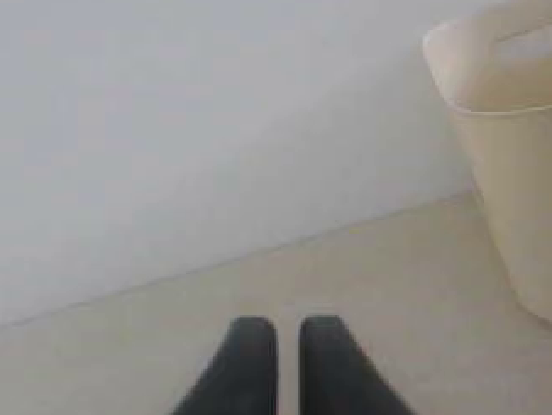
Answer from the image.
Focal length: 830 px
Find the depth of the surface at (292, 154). Around 0.687 meters.
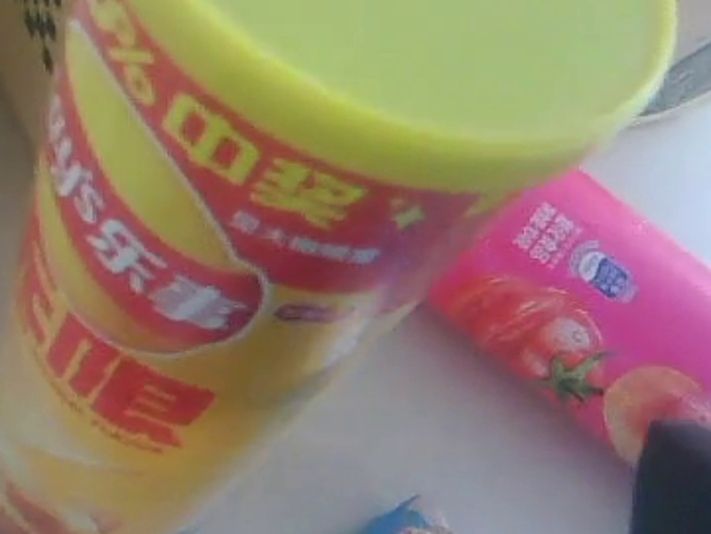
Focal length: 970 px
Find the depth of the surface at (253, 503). Around 0.289 meters.
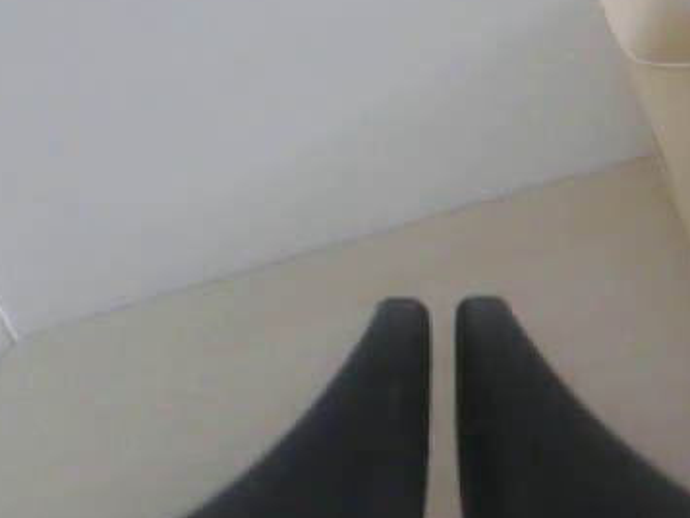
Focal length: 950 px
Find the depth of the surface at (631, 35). Around 0.590 meters.
